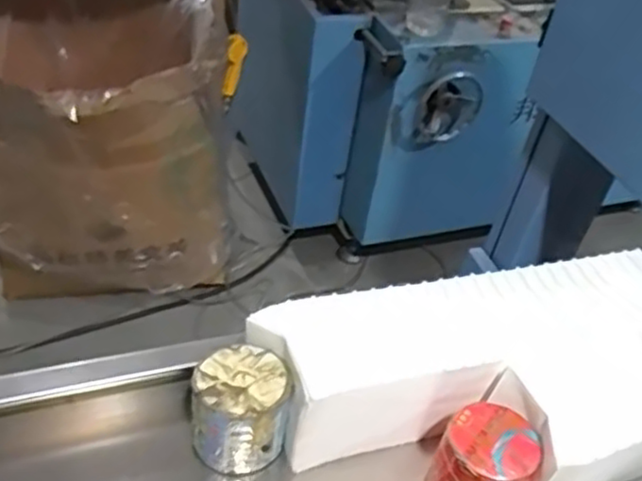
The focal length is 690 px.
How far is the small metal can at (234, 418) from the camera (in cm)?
63.5
